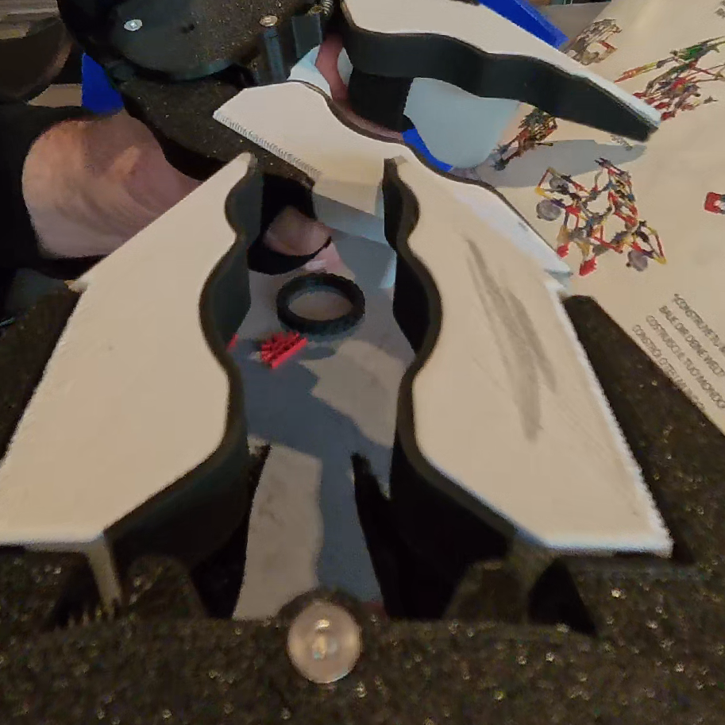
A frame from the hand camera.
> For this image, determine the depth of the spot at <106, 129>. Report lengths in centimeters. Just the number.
22.9
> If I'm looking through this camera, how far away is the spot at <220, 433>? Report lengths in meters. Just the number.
0.075
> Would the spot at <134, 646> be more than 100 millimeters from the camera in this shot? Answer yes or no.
no
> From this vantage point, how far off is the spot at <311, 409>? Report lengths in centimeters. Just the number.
28.1
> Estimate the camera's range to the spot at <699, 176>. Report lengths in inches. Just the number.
6.2
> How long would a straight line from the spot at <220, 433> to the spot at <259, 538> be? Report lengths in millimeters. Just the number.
173
